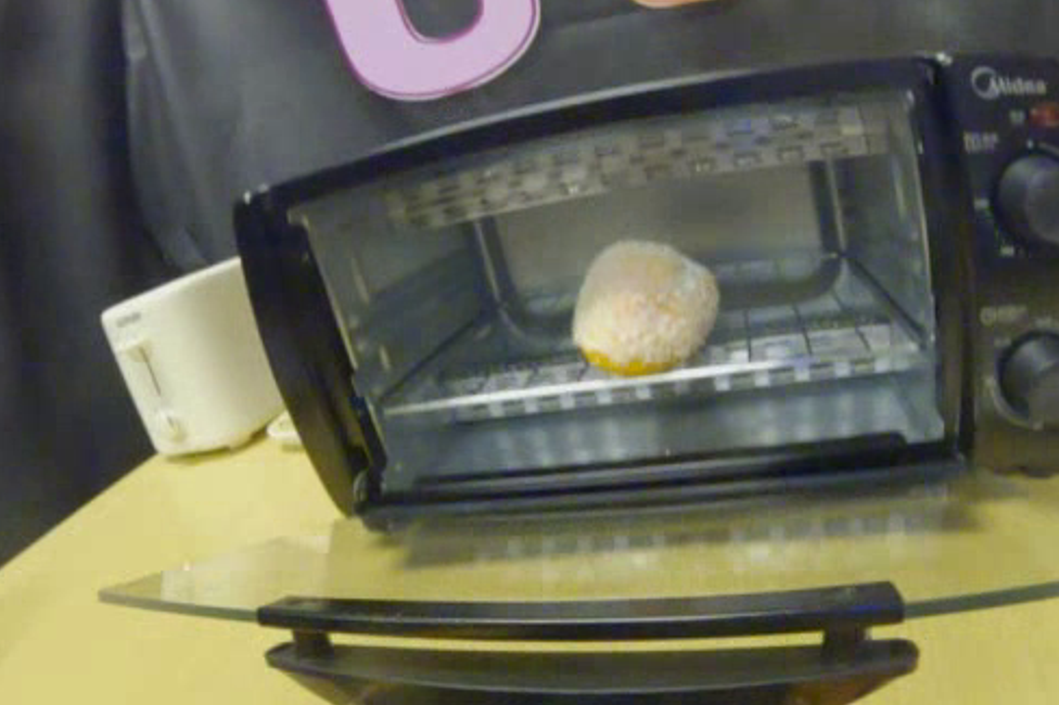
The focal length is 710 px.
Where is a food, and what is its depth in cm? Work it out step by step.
Pixel: (643, 313)
Edges: (579, 289), (709, 332)
Size in the image = √((709 − 579)² + (332 − 289)²) = 137 px
Real size ≈ 5.8 cm
Depth = focal length × real size / size in the image = 710 × 5.8 / 137 = 30.1 cm
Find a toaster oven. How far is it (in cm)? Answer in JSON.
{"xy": [662, 168], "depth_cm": 26.8}
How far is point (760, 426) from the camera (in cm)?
30.5
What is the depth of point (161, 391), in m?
0.572
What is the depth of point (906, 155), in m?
0.227
